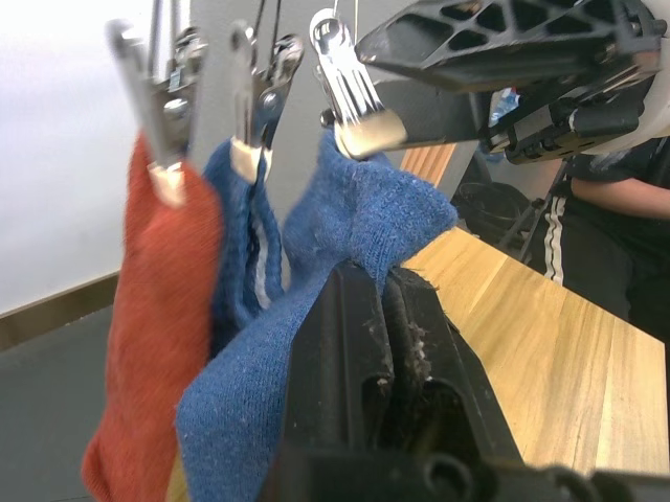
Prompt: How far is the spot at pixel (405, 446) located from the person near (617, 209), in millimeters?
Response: roughly 1019 mm

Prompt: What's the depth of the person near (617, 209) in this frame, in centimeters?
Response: About 87.8 cm from the camera.

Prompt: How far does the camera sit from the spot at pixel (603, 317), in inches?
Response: About 18.7 in.

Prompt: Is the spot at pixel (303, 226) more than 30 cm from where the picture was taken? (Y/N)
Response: N

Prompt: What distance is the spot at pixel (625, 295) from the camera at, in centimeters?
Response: About 88.8 cm from the camera.

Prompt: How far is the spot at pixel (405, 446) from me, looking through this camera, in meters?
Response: 0.065 m or so.

